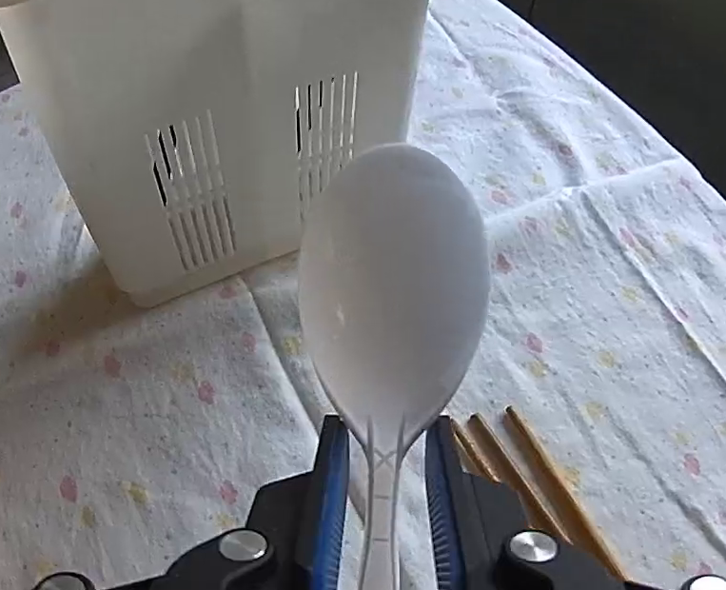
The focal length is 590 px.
1. How far away does the point at <159, 241> sit from the point where this was shot?
Looks like 220 mm.
2. If I drew a straight line from the point at <606, 40> to the point at <328, 6>, how long would it be?
584 mm
3. Estimate the distance from the camera to the point at <642, 457>.
Approximately 223 mm.
4. Between the point at <489, 540> and the point at <649, 324>, which is at greater depth?
I'd go with the point at <649, 324>.
5. What is the Euclidean distance between the point at <649, 324> and the point at <71, 298>?
About 277 mm apart.
6. the point at <71, 298> further from lens than the point at <606, 40>
(yes/no)
No
7. What's the camera depth reading for the point at <328, 6>?
About 167 mm.
